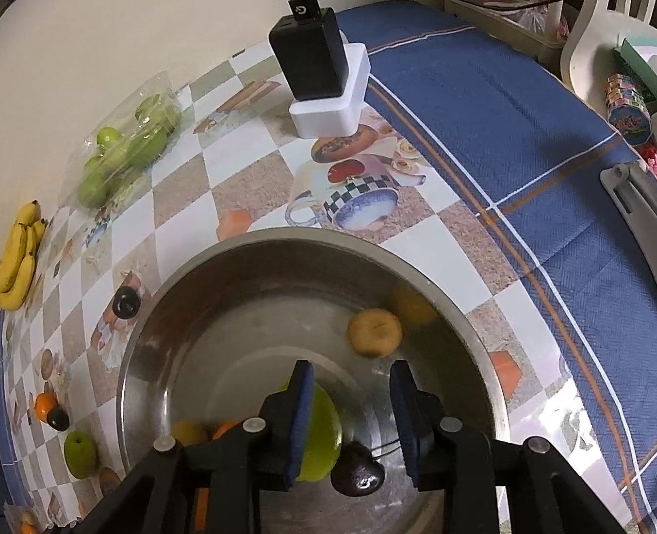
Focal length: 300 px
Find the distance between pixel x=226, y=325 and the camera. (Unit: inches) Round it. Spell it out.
Seven inches
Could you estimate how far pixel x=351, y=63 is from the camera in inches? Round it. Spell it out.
Eight inches
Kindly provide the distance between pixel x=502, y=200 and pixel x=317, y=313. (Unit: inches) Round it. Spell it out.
Five inches
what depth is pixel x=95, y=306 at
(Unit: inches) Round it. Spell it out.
Nine inches
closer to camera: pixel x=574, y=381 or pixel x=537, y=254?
Pixel x=574, y=381
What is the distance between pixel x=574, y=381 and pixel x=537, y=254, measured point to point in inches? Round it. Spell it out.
Three inches
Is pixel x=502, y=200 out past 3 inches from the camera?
Yes
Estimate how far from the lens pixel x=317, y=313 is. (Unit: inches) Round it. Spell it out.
Seven inches
